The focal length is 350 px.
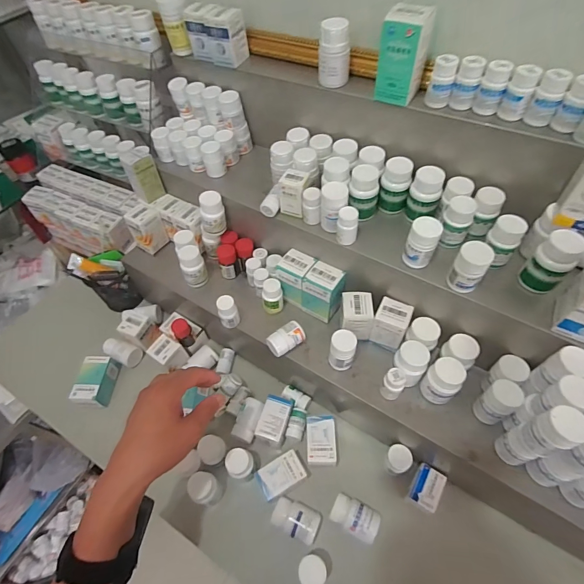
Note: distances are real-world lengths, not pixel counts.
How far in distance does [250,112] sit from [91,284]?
41.3 cm

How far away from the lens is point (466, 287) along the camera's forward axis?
405 millimetres

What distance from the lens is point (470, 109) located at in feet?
1.297

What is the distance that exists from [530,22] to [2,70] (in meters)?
1.340

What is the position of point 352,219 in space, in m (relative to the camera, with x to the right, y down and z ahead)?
(0.074, -0.089, 0.432)

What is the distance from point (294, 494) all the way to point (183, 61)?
674mm

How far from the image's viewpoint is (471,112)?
0.396 m

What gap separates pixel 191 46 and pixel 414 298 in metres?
0.477

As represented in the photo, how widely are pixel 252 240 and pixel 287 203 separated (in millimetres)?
122

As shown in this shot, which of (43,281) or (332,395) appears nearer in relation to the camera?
(332,395)

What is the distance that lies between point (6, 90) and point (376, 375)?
1.351 metres

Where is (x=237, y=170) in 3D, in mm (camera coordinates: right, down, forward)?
(-91, -199, 575)

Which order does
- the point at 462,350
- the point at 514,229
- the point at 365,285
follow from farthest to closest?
1. the point at 365,285
2. the point at 462,350
3. the point at 514,229

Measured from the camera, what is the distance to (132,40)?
54.3 centimetres

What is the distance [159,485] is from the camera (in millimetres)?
520

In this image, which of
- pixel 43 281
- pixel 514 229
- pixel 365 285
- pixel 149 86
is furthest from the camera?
pixel 43 281

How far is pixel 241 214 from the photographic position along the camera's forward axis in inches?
21.92

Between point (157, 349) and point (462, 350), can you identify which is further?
point (157, 349)

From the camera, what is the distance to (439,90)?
38.8 centimetres

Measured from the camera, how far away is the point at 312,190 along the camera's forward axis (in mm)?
459

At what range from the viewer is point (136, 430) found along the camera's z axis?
360 millimetres

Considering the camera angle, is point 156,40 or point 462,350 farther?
point 156,40

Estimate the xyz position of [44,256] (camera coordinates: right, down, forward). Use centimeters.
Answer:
(-72.0, -10.3, 100.5)
